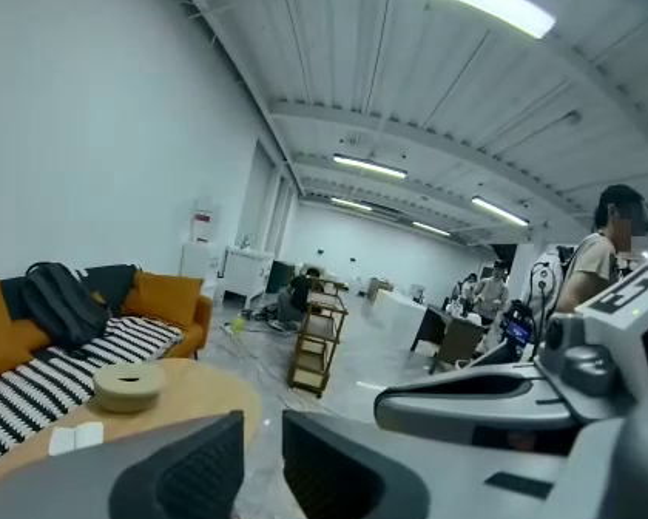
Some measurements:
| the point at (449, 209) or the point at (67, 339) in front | point at (67, 339) |
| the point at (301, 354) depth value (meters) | 2.04 |
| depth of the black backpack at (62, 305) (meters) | 0.61 |
